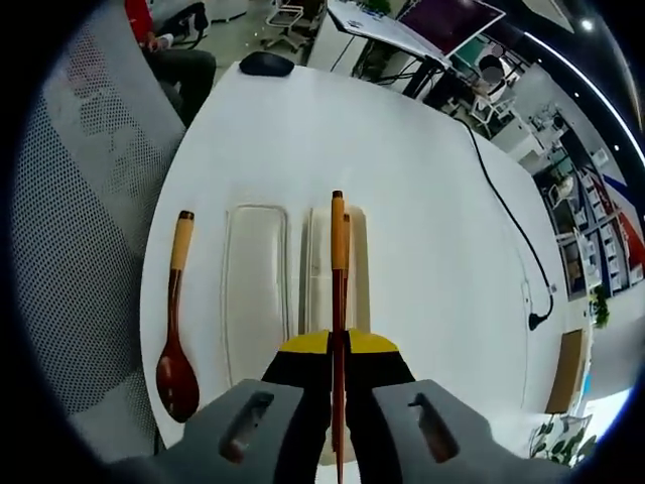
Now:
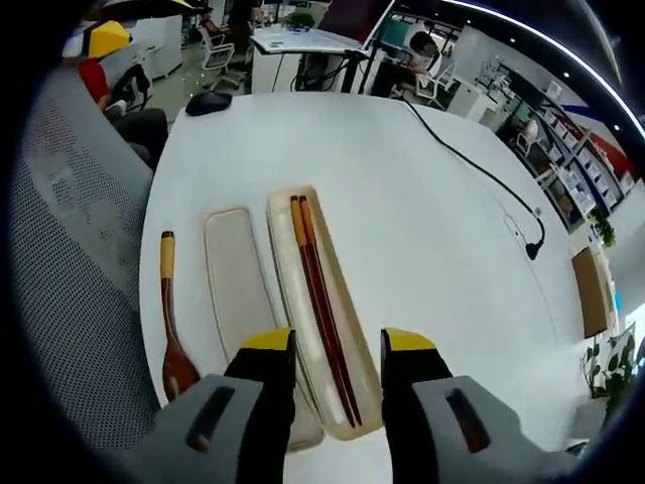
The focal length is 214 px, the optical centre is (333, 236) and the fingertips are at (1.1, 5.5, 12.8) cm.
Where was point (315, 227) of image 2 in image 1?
[353, 256]
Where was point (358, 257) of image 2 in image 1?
[385, 296]
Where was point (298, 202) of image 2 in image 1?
[342, 221]
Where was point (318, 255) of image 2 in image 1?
[347, 284]
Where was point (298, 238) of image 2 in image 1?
[334, 262]
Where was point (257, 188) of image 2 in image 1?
[300, 187]
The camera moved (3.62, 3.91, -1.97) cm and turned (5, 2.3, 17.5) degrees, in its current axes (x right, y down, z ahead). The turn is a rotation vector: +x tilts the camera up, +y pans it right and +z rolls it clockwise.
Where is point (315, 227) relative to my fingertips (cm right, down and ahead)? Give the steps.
Match in image 1: (353, 256)
Lens distortion: small
Without the rotation = (353, 256) rotated by (-5, -2.3, -17.5) degrees = (353, 269)
Disparity in y = 269 - 227 = 42 px
Pixels from centre = 269 - 236 = 33 px
Depth = (focal length * move down - pixels from centre * move ahead) / disparity = (214 * 3.91 - 33 * (-1.97)) / 42 = (836.74 - (-65.01)) / 42 = 901.75 / 42 = 21.5 cm
Right of the camera = (x - centre x) * depth / focal length = (315 - 333) * 21.5 / 214 = -1.8 cm
Down from the camera = (y - centre y) * depth / focal length = (227 - 236) * 21.5 / 214 = -0.9 cm
Offset = (right, down, depth) - fingertips = (-1.8, -0.9, 21.5) - (1.1, 5.5, 12.8) = (-2.9, -6.4, 8.7) cm
If I closed now, would that point be between the fingertips? no
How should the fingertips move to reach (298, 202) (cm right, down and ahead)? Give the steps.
Match in image 1: (342, 221)
Lens distortion: small
Without the rotation = (342, 221) rotated by (-5, -2.3, -17.5) degrees = (331, 239)
Disparity in y = 239 - 202 = 37 px
Pixels from centre = 239 - 236 = 3 px
Depth = (focal length * move down - pixels from centre * move ahead) / disparity = (214 * 3.91 - 3 * (-1.97)) / 37 = (836.74 - (-5.91)) / 37 = 842.65 / 37 = 22.8 cm
Right of the camera = (x - centre x) * depth / focal length = (298 - 333) * 22.8 / 214 = -3.7 cm
Down from the camera = (y - centre y) * depth / focal length = (202 - 236) * 22.8 / 214 = -3.6 cm
Offset = (right, down, depth) - fingertips = (-3.7, -3.6, 22.8) - (1.1, 5.5, 12.8) = (-4.8, -9.1, 10.0) cm
If I closed now, would that point be between the fingertips? no
